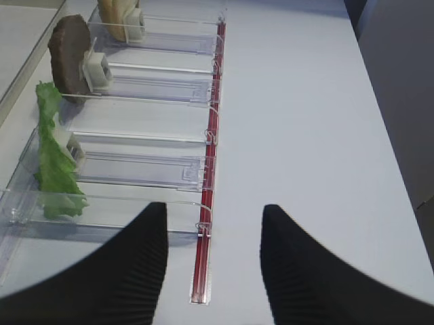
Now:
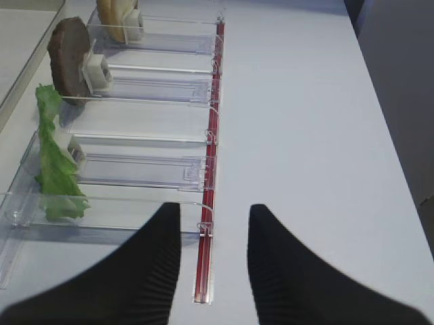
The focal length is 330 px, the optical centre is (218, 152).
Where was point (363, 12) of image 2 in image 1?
[364, 15]
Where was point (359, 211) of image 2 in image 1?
[357, 213]
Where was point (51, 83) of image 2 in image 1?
[51, 81]
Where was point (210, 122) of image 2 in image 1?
[210, 122]
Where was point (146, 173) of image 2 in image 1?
[145, 172]
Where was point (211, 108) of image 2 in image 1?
[211, 108]
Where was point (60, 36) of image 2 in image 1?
[61, 33]
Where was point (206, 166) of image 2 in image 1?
[205, 166]
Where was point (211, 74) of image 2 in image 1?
[211, 74]
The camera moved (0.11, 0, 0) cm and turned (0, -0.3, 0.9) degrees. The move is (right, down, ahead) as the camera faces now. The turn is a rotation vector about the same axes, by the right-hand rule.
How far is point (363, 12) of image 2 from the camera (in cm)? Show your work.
Same point in image 1: (364, 15)
Lens distortion: small
Corrected for the turn = (364, 15) rotated by (0, 0.3, -0.9) degrees = (364, 12)
Parallax in x = 364 - 363 = 1 px, too small to triangulate
Estimated depth ≈ 52.3 cm
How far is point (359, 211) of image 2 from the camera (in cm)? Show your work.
Same point in image 1: (357, 213)
Lens distortion: small
Corrected for the turn = (357, 213) rotated by (0, 0.3, -0.9) degrees = (360, 211)
Parallax in x = 360 - 359 = 1 px, too small to triangulate
Estimated depth ≈ 32.1 cm
